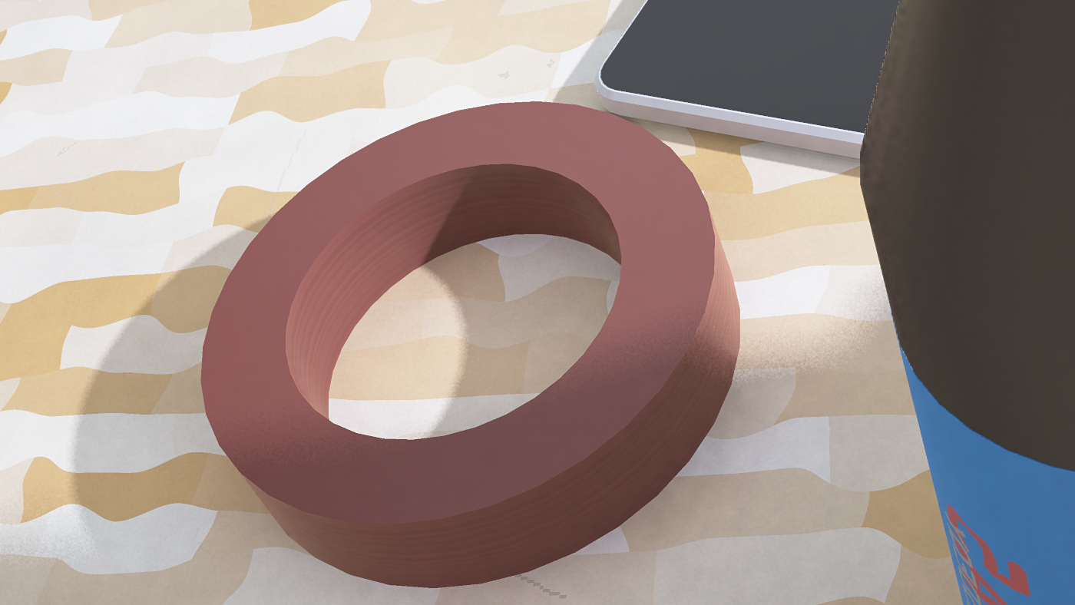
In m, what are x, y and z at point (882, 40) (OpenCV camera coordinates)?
(0.080, -0.061, 0.402)

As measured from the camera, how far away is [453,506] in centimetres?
33.2

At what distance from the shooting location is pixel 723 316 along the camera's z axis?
35.6 cm

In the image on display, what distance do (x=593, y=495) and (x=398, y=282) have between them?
0.096 m

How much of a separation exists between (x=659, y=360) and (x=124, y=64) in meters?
0.235

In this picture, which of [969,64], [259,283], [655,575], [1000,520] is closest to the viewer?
[969,64]

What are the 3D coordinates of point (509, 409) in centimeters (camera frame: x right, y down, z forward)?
(-0.6, 2.3, 37.5)

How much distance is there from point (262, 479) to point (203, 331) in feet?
0.263

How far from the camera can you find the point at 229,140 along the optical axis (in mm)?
467

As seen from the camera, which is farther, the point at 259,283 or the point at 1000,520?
the point at 259,283

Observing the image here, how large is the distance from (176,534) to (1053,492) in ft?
0.765

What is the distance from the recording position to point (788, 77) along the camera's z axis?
40.3 centimetres

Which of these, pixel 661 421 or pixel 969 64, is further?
pixel 661 421

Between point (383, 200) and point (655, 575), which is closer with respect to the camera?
point (655, 575)

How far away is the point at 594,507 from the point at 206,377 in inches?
3.69

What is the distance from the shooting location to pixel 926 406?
20.8 centimetres

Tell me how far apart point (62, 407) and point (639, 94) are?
15.9 centimetres

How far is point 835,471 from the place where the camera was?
33.9cm

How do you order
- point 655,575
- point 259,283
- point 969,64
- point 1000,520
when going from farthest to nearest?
1. point 259,283
2. point 655,575
3. point 1000,520
4. point 969,64

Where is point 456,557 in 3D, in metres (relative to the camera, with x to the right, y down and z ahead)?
(-0.016, 0.050, 0.341)

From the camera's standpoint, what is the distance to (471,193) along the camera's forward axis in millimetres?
400

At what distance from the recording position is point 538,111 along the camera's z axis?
398mm

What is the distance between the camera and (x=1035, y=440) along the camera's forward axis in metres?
0.190
